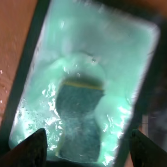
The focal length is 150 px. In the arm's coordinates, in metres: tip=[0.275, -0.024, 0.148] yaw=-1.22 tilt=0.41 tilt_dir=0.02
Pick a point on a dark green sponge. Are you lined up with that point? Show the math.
Dark green sponge: at (79, 117)
Where the gripper would land: (74, 100)
Offset right in the picture ~ 0.009 m
Offset up in the picture ~ -0.029 m
Picture right, in the arm's axes = (cos(yaw), sin(yaw)) = (cos(-1.22), sin(-1.22)) = (0.344, -0.939)
Picture up, in the arm's axes = (-sin(yaw), cos(yaw)) = (0.939, 0.344)
Move = offset right * picture right + offset up * picture up = 0.009 * (0.344, -0.939) + (-0.029) * (0.939, 0.344) = (-0.024, -0.018) m
Target = tip + move = (0.275, -0.024) + (-0.024, -0.018) = (0.251, -0.042) m
Distance to move = sqrt((-0.024)**2 + (-0.018)**2) = 0.030 m
Lined up (within 0.02 m)? 0.030 >= 0.02, so no
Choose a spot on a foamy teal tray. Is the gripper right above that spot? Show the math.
Foamy teal tray: at (29, 59)
Where the gripper would land: (74, 100)
Offset right in the picture ~ -0.066 m
Offset up in the picture ~ 0.060 m
Picture right, in the arm's axes = (cos(yaw), sin(yaw)) = (cos(-1.22), sin(-1.22)) = (0.344, -0.939)
Picture up, in the arm's axes = (-sin(yaw), cos(yaw)) = (0.939, 0.344)
Move = offset right * picture right + offset up * picture up = -0.066 * (0.344, -0.939) + 0.060 * (0.939, 0.344) = (0.034, 0.083) m
Target = tip + move = (0.275, -0.024) + (0.034, 0.083) = (0.309, 0.059) m
Distance to move = sqrt(0.034**2 + 0.083**2) = 0.090 m
Lined up (within 0.02 m)? 0.090 >= 0.02, so no
